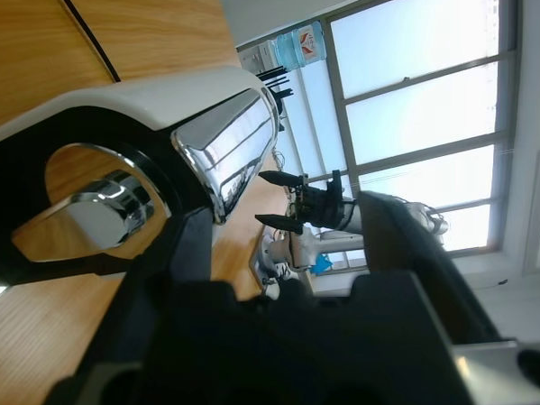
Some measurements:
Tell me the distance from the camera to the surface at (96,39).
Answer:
37 cm
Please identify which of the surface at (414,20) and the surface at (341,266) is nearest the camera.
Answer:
The surface at (414,20)
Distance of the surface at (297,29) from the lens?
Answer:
247 cm
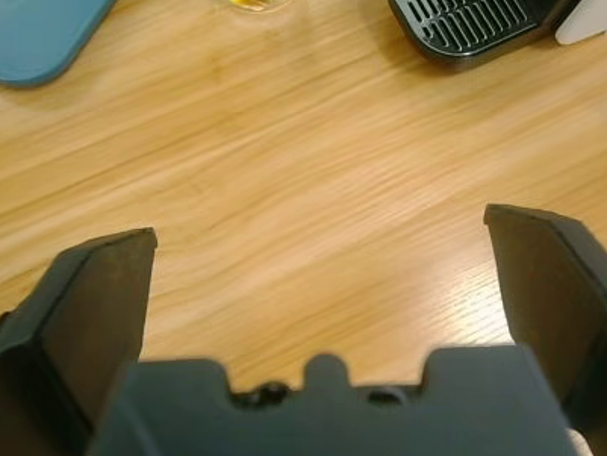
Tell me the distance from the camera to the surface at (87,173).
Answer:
29 cm
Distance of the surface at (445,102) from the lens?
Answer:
31 cm
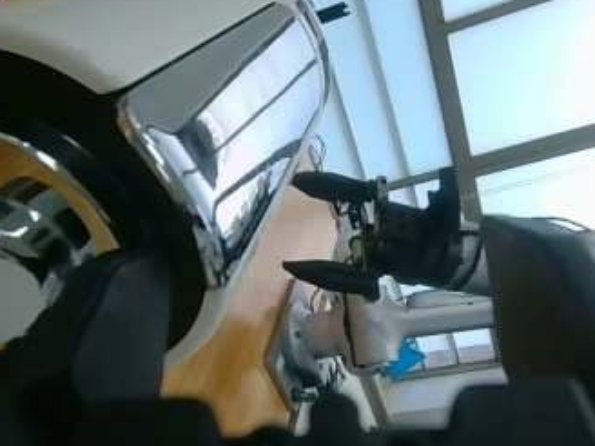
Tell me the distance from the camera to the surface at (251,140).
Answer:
18 cm
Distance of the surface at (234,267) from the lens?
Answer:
15 cm
